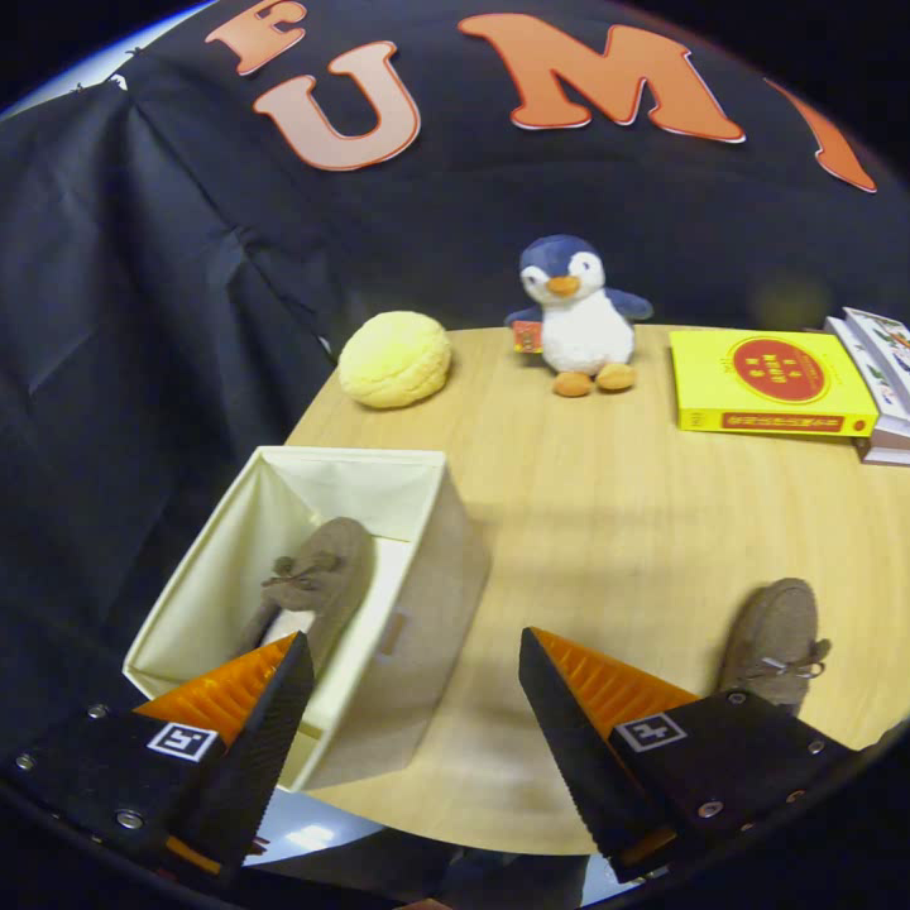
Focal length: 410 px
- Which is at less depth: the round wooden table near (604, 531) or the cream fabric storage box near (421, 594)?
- the cream fabric storage box
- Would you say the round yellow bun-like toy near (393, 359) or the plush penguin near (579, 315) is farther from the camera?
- the round yellow bun-like toy
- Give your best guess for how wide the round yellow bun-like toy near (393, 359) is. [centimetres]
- 15.2 cm
